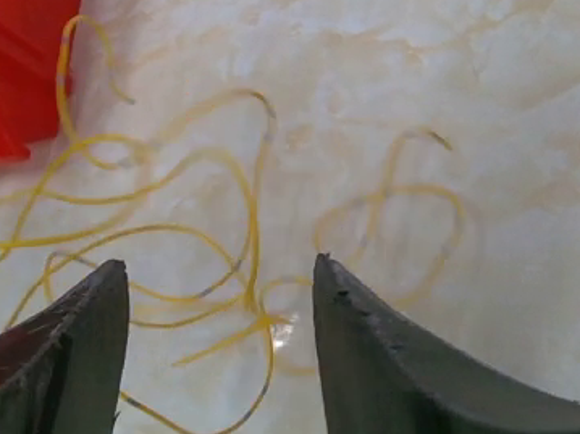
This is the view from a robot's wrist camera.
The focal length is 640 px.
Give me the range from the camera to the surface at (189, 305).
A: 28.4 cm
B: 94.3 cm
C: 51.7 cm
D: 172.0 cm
A
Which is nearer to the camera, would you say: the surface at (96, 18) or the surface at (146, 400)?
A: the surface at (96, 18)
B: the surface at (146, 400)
B
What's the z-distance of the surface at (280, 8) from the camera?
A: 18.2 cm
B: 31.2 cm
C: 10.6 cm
B
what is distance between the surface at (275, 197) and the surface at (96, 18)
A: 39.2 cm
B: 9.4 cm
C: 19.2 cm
C
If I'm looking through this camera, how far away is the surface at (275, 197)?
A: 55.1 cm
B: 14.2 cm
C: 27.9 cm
C
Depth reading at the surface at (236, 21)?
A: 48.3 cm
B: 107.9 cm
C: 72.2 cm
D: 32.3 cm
D
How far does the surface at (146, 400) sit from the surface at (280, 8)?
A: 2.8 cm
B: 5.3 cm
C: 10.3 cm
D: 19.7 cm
D
